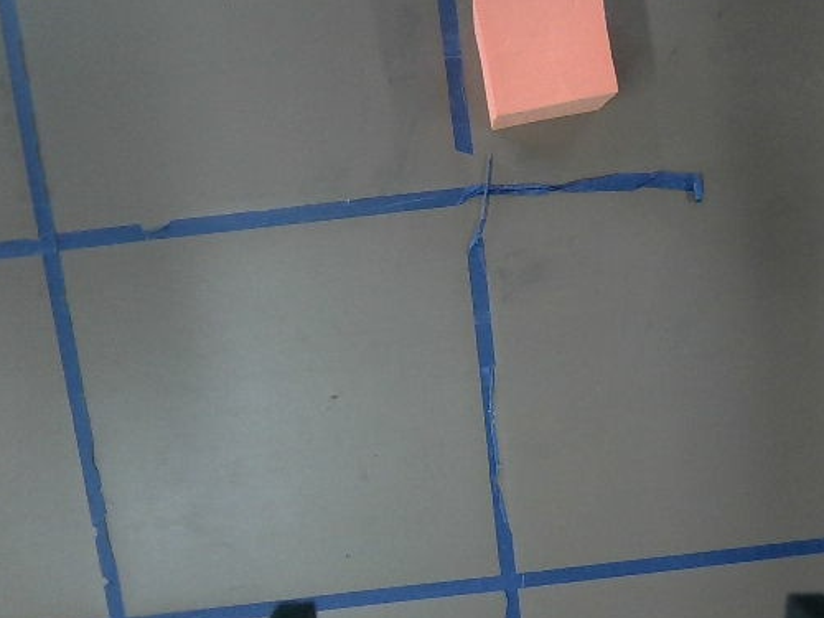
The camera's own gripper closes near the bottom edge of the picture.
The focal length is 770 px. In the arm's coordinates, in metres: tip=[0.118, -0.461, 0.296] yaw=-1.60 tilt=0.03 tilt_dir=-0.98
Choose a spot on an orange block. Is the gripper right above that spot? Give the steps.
Orange block: pixel (544, 50)
Going straight down, the gripper lands at: (500, 396)
Error right in the image ≈ 0.022 m
Error up in the image ≈ 0.179 m
Image right, in the arm's axes = (cos(yaw), sin(yaw)) = (cos(-1.60), sin(-1.60)) = (-0.029, -1.000)
Image up, in the arm's axes = (-sin(yaw), cos(yaw)) = (1.000, -0.029)
Move = error right × image right + error up × image up = 0.022 × (-0.029, -1.000) + 0.179 × (1.000, -0.029) = (0.178, -0.027) m
Goal = tip + move = (0.118, -0.461) + (0.178, -0.027) = (0.296, -0.488) m
Distance to move = √(0.178² + (-0.027)²) = 0.180 m
Lined up (within 0.02 m)? 0.180 ≥ 0.02, so no
